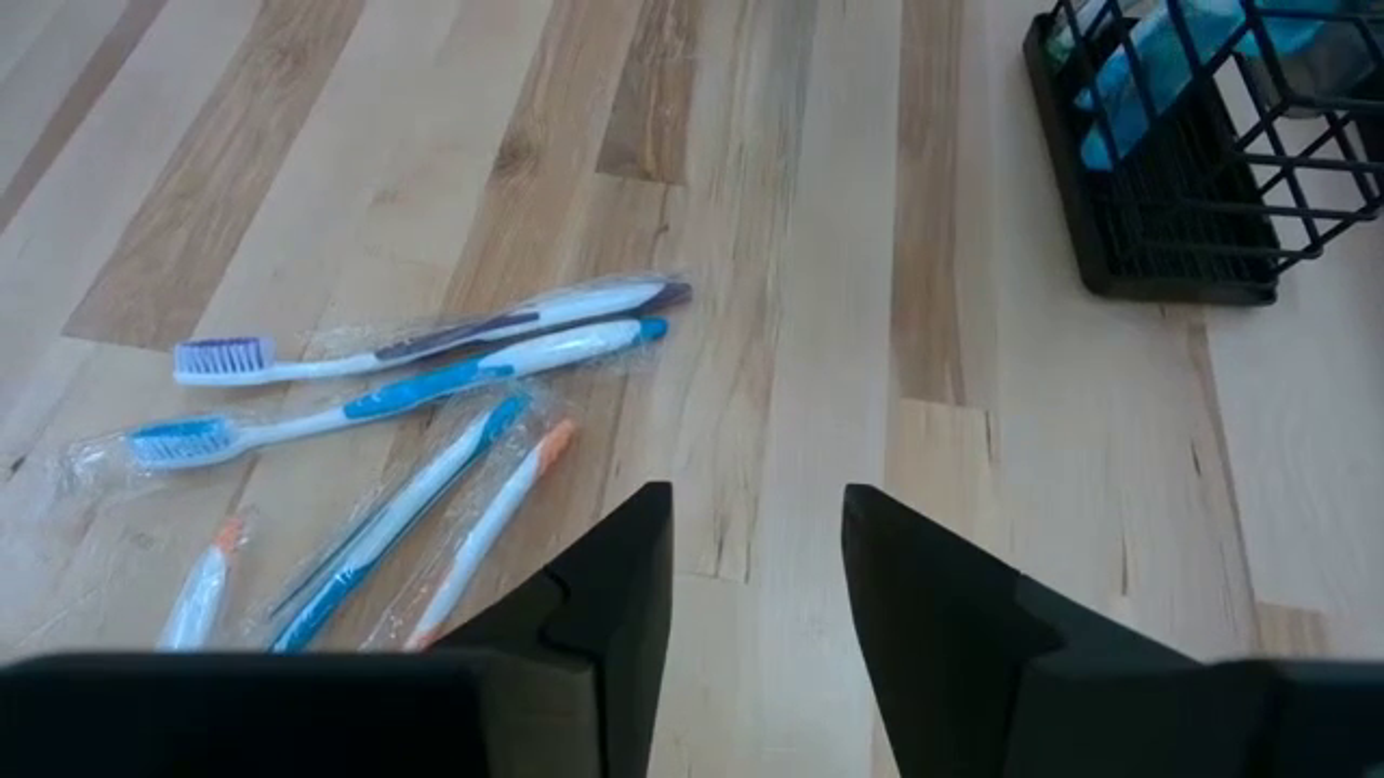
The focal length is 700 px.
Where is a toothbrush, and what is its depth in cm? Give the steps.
Pixel: (200, 441)
Endpoints: (133, 455), (664, 334)
Size in pixels = √((664 − 133)² + (455 − 334)²) = 545 px
Physical size ≈ 18.4 cm
Distance from the camera = focal length × physical size ÷ size in pixels = 700 × 18.4 ÷ 545 = 23.6 cm
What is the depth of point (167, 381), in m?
0.253
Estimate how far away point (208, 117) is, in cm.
30.6
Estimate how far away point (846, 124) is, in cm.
32.6
